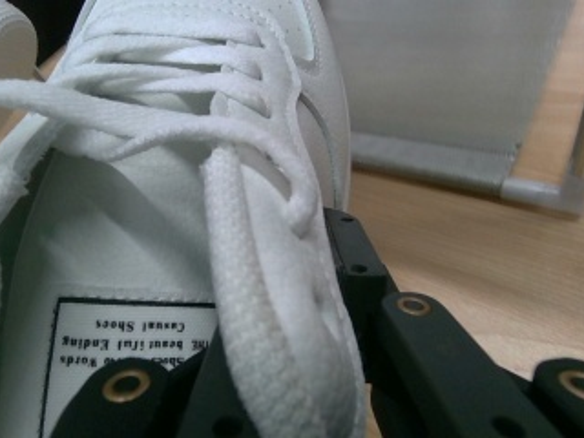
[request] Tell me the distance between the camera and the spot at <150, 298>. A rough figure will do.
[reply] 9 cm
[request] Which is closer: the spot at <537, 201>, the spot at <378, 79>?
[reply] the spot at <537, 201>
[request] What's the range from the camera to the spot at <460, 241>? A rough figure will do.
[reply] 21 cm
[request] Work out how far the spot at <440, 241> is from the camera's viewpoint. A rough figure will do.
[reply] 21 cm
